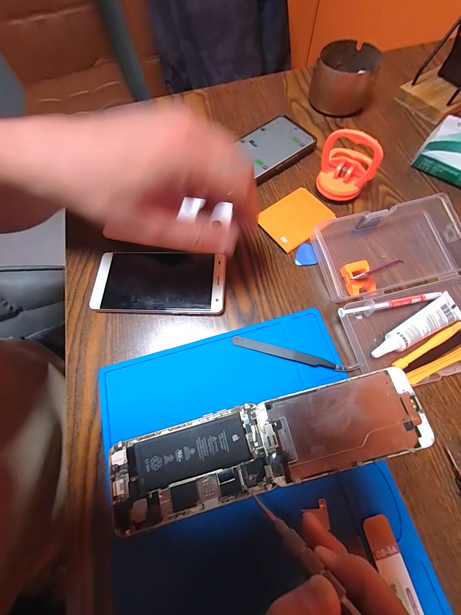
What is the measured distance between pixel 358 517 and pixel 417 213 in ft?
1.02

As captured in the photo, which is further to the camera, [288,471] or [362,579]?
[288,471]

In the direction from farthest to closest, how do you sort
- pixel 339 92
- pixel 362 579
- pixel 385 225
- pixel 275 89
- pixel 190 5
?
1. pixel 190 5
2. pixel 275 89
3. pixel 339 92
4. pixel 385 225
5. pixel 362 579

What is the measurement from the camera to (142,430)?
0.673ft

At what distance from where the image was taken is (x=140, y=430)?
0.21m

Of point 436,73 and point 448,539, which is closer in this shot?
point 448,539

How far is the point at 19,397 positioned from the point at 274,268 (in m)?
0.33

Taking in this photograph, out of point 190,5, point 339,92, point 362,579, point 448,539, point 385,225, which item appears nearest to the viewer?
point 362,579

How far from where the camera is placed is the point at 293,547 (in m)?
0.13

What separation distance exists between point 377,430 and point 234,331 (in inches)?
5.82

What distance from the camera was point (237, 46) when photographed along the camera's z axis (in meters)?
0.62

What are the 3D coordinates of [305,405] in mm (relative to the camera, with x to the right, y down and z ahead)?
(65, 84, 200)

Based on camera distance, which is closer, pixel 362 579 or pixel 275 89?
pixel 362 579

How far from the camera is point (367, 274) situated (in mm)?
219

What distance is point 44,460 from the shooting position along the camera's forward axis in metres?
0.28

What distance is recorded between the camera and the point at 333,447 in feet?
0.62

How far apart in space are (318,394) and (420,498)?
0.359 feet

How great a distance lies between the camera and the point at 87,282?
268 millimetres

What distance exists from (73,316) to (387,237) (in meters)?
0.37

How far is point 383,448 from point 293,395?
0.08 metres

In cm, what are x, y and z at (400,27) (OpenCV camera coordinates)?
(64.3, -105.7, 87.6)

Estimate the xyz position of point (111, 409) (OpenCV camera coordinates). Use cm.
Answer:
(-11.2, 9.6, 21.7)

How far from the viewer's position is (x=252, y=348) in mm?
229
